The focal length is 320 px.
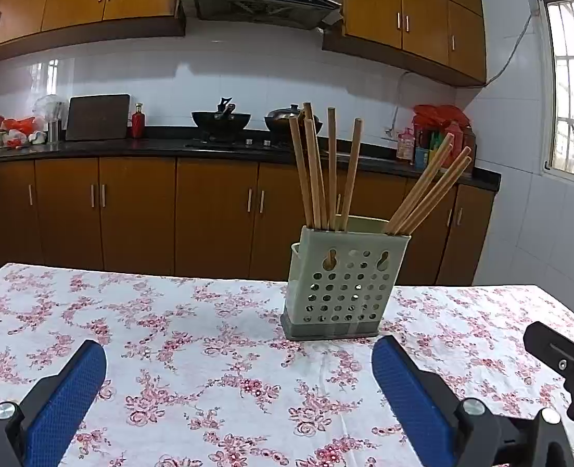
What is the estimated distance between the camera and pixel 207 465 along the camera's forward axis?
7.68 inches

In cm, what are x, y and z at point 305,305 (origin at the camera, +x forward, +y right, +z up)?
(36.9, 2.2, -8.4)

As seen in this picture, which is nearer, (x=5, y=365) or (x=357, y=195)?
(x=5, y=365)

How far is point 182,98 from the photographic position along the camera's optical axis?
1.801m

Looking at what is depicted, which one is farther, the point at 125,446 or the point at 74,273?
the point at 74,273

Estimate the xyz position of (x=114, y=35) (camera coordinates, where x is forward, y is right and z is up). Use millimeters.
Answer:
(1507, -1009, 1261)

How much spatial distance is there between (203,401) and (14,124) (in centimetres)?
223.9

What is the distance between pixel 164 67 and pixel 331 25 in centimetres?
107.4

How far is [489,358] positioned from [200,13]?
208.4 centimetres

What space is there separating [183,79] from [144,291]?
1.758 m

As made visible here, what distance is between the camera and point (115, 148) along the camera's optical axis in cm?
135.0

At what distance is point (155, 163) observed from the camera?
1.362 metres

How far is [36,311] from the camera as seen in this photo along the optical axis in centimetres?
32.0

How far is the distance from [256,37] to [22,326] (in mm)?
2033

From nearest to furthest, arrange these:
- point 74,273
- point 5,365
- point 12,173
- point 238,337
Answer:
point 5,365 < point 238,337 < point 74,273 < point 12,173

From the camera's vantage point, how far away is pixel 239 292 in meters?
0.470

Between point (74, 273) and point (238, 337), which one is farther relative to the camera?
point (74, 273)

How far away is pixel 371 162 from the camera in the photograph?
1706mm

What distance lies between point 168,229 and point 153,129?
76.3 centimetres

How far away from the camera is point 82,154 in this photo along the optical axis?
1266 mm

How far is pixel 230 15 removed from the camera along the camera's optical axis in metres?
1.616

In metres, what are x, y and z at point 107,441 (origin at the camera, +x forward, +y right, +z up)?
(0.189, -0.139, -0.169)

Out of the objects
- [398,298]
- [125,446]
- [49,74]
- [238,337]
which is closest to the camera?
[125,446]
